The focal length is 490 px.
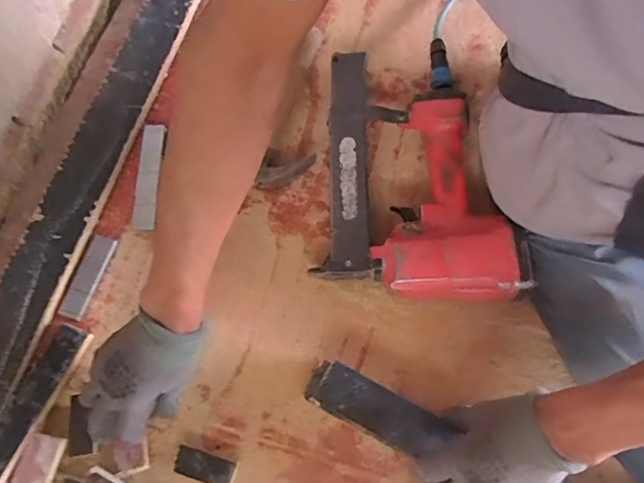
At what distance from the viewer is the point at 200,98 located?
342mm

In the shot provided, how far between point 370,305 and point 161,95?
1.329 feet

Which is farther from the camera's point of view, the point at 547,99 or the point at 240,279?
the point at 240,279

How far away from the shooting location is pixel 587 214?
0.46m

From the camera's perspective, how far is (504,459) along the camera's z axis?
0.43 meters

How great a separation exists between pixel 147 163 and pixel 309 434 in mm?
389

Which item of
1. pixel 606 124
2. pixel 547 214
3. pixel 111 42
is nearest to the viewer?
pixel 606 124

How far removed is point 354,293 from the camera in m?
0.59

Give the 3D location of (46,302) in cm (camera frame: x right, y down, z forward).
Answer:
(-32.4, 7.1, 58.1)

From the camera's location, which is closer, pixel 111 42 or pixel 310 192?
pixel 310 192

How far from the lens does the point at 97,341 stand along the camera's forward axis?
570 millimetres

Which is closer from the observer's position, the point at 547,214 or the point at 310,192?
the point at 547,214

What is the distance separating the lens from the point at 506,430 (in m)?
0.43

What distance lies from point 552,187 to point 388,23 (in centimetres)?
35.8

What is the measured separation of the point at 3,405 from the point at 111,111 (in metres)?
0.37

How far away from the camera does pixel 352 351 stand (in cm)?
56.2

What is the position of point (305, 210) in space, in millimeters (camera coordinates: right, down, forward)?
(-21, -40, 623)

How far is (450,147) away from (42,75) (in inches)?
22.16

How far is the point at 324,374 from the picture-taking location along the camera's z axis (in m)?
0.53

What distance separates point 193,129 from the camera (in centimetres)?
35.3

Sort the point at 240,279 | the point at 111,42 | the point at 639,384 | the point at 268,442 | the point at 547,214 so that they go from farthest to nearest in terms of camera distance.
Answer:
the point at 111,42 → the point at 240,279 → the point at 268,442 → the point at 547,214 → the point at 639,384

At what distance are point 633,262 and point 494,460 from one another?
235 mm

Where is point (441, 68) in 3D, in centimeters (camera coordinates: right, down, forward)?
(15.3, -22.2, 63.0)
